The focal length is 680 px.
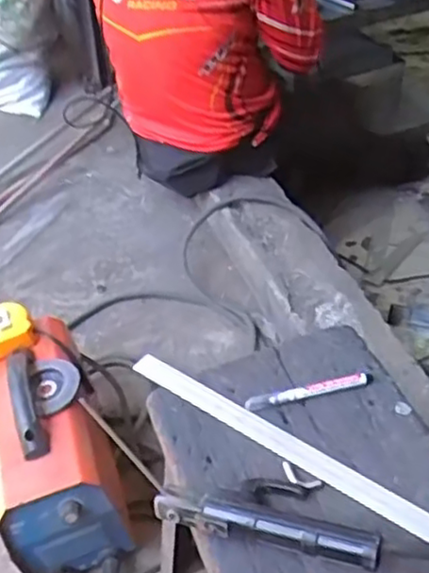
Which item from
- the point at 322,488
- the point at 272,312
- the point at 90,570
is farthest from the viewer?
the point at 272,312

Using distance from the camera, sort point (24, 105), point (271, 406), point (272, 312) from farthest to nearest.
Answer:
point (24, 105) → point (272, 312) → point (271, 406)

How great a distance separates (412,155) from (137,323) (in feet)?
3.39

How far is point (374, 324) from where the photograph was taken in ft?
3.84

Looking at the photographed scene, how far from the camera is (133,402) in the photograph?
1.16m

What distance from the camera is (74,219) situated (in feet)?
5.11

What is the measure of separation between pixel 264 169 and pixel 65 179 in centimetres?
51.2

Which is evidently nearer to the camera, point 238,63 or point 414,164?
point 238,63

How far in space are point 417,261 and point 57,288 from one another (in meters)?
0.95

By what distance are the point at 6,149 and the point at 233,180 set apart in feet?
2.21

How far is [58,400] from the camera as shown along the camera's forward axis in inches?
36.27

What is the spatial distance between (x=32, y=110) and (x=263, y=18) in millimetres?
878

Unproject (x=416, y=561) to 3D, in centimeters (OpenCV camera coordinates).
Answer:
(16.4, 22.4, 54.4)

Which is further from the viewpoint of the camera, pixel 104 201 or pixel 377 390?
pixel 104 201

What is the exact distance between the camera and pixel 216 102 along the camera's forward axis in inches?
49.80

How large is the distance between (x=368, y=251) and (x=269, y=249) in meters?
0.63

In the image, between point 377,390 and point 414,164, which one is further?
point 414,164

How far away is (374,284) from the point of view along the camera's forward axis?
1.73m

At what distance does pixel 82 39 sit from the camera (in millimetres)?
1976

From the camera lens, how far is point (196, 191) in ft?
4.74

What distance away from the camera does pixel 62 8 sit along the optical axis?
1986 millimetres

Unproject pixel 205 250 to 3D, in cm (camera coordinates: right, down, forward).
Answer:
(-2.0, -8.0, 153.0)

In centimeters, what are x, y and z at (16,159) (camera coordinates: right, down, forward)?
(-49.3, -31.8, 172.5)
